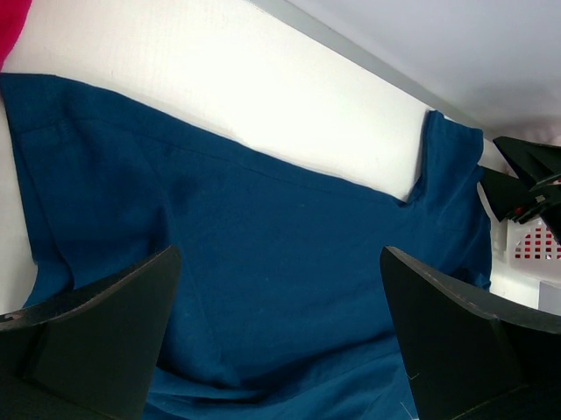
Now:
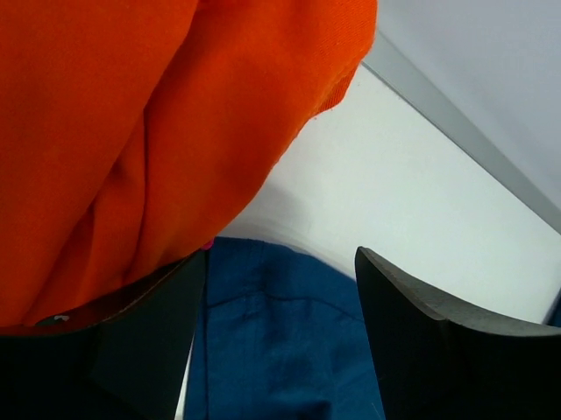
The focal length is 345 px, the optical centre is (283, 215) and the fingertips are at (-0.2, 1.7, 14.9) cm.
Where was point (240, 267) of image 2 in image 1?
[38, 98]
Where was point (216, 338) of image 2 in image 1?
[37, 163]
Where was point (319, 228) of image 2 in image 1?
[117, 70]
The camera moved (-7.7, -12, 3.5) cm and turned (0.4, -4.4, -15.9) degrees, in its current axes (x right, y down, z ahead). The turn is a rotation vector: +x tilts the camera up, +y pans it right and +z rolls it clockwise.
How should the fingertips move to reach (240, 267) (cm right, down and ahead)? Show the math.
Match in image 1: (38, 98)
Lens distortion: small
Without the rotation = (38, 98) rotated by (-0.4, 4.4, 15.9) degrees = (114, 50)
Shift in y = 50 − 267 = -217 px
Pixels from centre = 50 − 215 = -165 px
Depth = (focal length × move down − pixels from centre × move ahead) ÷ shift = (345 × (-12) − (-165) × 3.5) ÷ (-217) = (-4140 − (-577.5)) ÷ (-217) = -3562.5 ÷ (-217) = 16.4 cm
Right of the camera = (x − centre x) × depth ÷ focal length = (240 − 283) × 16.4 ÷ 345 = -2.0 cm
Down from the camera = (y − centre y) × depth ÷ focal length = (267 − 215) × 16.4 ÷ 345 = 2.5 cm
From the fingertips = (right, down, depth) − fingertips = (-2.0, 2.5, 16.4) − (-0.2, 1.7, 14.9) = (-1.8, 0.8, 1.5) cm
Would closing now pinch that exact spot? maybe
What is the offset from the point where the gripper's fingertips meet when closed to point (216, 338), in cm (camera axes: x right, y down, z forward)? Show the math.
Match in image 1: (37, 163)
Lens distortion: small
Without the rotation = (37, 163) rotated by (-0.4, 4.4, 15.9) degrees = (97, 109)
Shift in y = 109 − 338 = -229 px
Pixels from centre = 109 − 215 = -106 px
Depth = (focal length × move down − pixels from centre × move ahead) ÷ shift = (345 × (-12) − (-106) × 3.5) ÷ (-229) = (-4140 − (-371)) ÷ (-229) = -3769 ÷ (-229) = 16.5 cm
Right of the camera = (x − centre x) × depth ÷ focal length = (216 − 283) × 16.5 ÷ 345 = -3.2 cm
Down from the camera = (y − centre y) × depth ÷ focal length = (338 − 215) × 16.5 ÷ 345 = 5.9 cm
From the fingertips = (right, down, depth) − fingertips = (-3.2, 5.9, 16.5) − (-0.2, 1.7, 14.9) = (-3.0, 4.2, 1.6) cm
Would closing now pinch that exact spot? no
